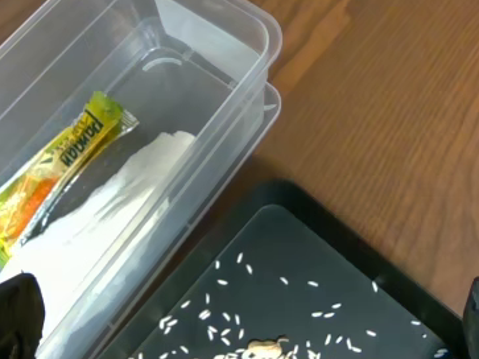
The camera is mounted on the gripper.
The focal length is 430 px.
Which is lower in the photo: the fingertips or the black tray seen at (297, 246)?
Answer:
the fingertips
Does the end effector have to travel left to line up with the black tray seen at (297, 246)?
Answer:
no
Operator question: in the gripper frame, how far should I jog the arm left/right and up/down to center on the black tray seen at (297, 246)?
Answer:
right by 0.033 m, down by 0.110 m
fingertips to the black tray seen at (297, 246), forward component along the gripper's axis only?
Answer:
0.176 m
